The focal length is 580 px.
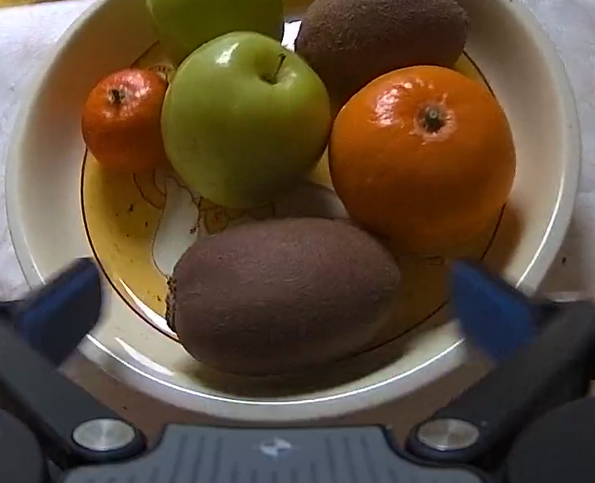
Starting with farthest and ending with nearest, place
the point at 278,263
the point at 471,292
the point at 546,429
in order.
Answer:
the point at 278,263 → the point at 471,292 → the point at 546,429

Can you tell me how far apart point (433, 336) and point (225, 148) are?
0.273ft

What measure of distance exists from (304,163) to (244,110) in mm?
25

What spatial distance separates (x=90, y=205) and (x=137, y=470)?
6.83 inches

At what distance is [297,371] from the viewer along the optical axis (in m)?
0.165

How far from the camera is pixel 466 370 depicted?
18.4 centimetres

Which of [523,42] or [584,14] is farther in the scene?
[584,14]

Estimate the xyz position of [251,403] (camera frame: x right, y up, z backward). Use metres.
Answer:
(-0.012, -0.044, -0.153)

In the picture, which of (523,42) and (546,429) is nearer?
(546,429)

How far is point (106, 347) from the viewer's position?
0.165 meters

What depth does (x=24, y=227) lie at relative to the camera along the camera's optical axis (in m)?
0.182

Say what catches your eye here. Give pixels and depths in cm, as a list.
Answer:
- cream bowl (30, 147): 19.9 cm
- small mandarin (123, 119): 19.5 cm

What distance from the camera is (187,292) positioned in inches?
6.50

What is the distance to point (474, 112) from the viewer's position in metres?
0.163

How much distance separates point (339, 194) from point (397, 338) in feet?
0.157

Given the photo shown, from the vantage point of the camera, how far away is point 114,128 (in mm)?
196

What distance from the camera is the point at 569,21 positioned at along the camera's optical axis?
0.762 ft

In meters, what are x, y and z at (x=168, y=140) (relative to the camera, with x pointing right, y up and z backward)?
(-0.041, 0.032, -0.183)
